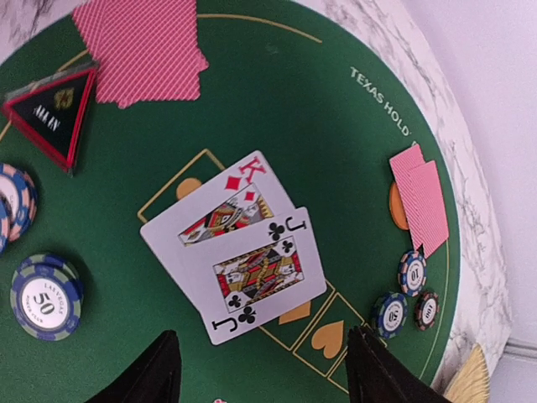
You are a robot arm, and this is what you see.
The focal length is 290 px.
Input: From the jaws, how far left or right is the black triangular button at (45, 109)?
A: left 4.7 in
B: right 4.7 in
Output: A
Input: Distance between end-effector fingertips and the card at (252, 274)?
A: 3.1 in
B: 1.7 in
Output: A
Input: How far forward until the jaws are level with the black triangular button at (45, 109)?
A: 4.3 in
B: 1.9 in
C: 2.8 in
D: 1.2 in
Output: C
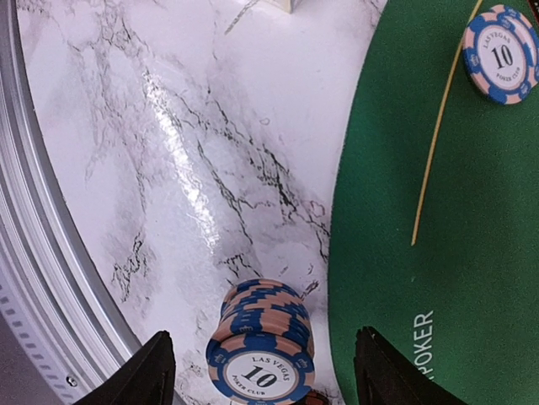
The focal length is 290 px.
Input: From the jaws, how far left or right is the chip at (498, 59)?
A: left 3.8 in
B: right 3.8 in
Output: B
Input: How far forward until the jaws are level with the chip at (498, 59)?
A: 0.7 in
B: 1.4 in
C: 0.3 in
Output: B
